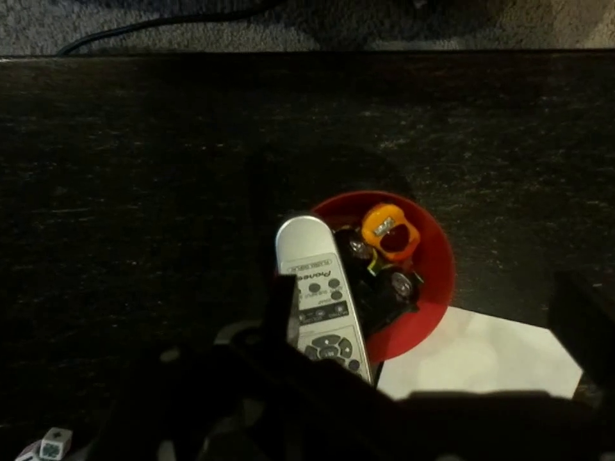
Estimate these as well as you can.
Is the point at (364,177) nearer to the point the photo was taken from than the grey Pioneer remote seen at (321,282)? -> no
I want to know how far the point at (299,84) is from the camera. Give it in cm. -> 32.2 centimetres
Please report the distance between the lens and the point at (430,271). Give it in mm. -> 316 millimetres
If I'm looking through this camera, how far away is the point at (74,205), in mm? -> 341 millimetres
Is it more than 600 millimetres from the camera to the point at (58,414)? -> no
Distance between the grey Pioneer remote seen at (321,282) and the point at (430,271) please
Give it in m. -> 0.083 metres
